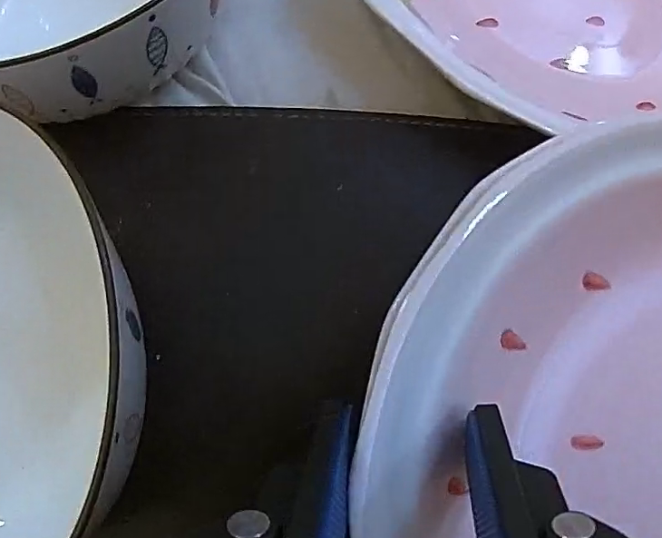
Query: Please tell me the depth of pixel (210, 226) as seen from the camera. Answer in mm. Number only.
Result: 155
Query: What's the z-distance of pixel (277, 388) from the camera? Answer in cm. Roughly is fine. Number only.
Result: 14
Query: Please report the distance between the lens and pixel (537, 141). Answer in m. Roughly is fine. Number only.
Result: 0.17
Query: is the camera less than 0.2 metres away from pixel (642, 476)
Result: yes
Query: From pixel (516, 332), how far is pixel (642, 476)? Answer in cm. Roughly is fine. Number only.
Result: 5
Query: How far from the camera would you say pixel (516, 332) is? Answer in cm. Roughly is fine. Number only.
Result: 12
